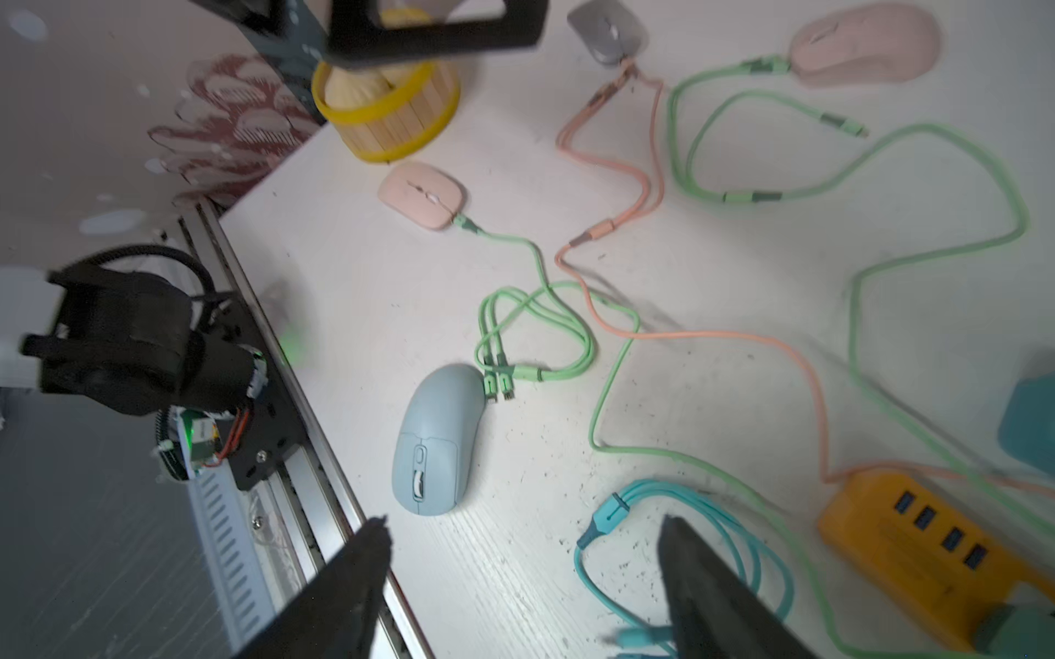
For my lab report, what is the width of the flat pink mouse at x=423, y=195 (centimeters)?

Looks like 5.8 centimeters.

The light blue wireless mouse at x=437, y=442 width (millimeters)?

My estimate is 57 millimeters.

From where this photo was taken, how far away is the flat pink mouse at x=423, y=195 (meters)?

Depth: 0.388 meters.

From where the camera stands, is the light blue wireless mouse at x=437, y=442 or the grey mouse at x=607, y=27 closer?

The light blue wireless mouse is closer.

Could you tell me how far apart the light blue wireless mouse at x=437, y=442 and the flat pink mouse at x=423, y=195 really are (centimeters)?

The distance is about 24.1 centimeters.

